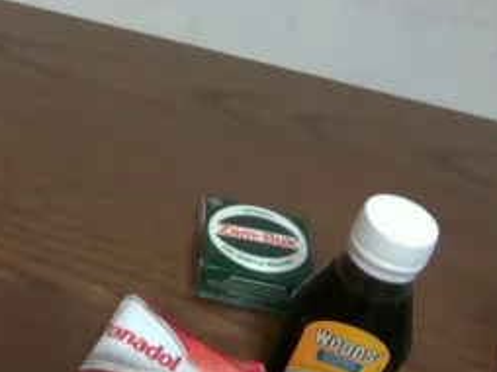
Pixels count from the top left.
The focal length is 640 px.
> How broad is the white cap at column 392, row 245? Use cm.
2.8 cm
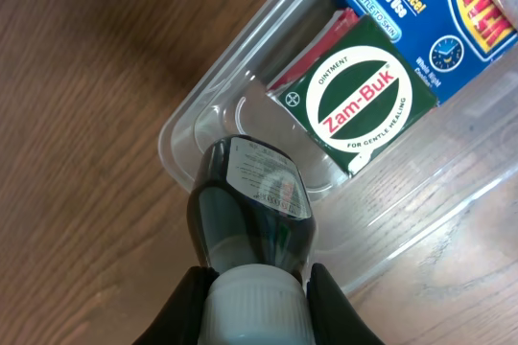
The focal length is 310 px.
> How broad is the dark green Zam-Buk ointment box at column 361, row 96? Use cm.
6.0 cm
